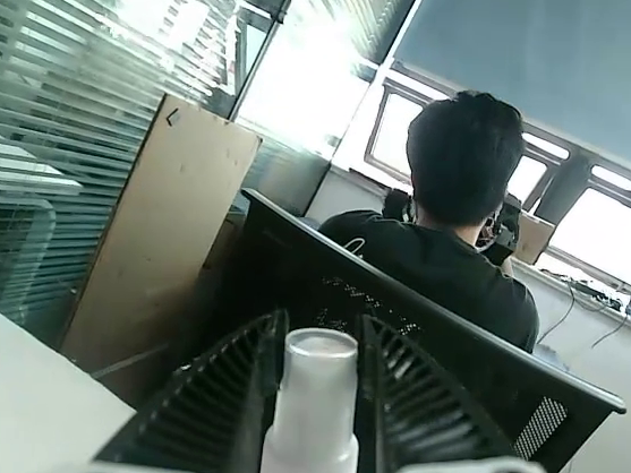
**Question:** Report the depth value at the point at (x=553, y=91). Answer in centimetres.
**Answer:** 184 centimetres

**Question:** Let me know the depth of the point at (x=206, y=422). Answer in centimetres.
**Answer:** 9 centimetres

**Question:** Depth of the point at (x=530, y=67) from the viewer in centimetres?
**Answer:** 186 centimetres

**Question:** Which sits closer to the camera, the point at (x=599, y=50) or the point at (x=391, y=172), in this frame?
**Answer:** The point at (x=599, y=50)

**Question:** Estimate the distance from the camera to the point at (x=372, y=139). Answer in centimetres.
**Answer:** 218 centimetres

